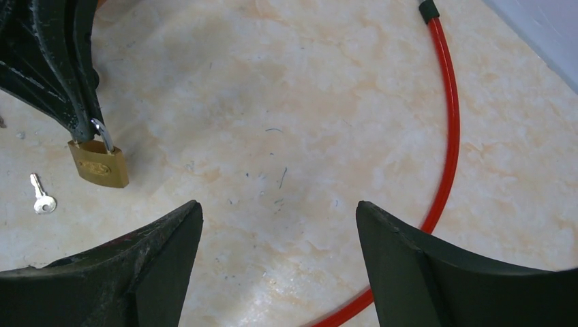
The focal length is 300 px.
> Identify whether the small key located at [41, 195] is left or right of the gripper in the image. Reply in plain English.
The answer is left.
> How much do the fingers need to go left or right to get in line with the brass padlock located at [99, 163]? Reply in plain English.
Should be 17 centimetres to the left.
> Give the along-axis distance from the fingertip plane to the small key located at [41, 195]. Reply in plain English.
Still 9 centimetres.
